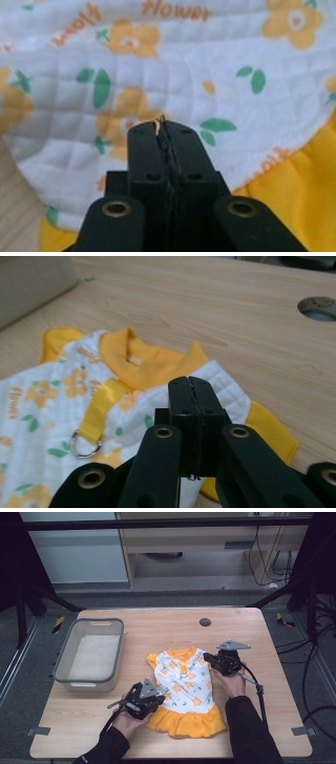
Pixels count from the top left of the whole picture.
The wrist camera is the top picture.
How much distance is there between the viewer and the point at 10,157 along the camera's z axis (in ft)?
0.463

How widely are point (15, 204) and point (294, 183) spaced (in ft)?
0.349

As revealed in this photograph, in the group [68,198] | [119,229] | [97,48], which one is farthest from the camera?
[97,48]

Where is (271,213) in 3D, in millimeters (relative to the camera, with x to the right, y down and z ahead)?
(20, 17, 73)

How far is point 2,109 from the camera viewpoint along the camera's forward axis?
0.127 metres

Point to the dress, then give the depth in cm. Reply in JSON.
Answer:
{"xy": [144, 40], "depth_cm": 16.2}

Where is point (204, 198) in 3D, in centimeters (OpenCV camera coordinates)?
(0.8, 1.6, 8.0)

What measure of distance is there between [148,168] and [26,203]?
0.239 feet

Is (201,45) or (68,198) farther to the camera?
(201,45)

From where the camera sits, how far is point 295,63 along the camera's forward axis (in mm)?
164

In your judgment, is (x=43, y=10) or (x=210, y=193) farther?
(x=43, y=10)

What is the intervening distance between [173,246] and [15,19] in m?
0.130

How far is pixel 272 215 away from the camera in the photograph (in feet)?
0.239

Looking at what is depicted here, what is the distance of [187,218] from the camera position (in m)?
0.081

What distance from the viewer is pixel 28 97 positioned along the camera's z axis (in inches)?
5.07

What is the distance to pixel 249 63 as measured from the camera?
16.2 cm

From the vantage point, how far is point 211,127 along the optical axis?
0.435ft
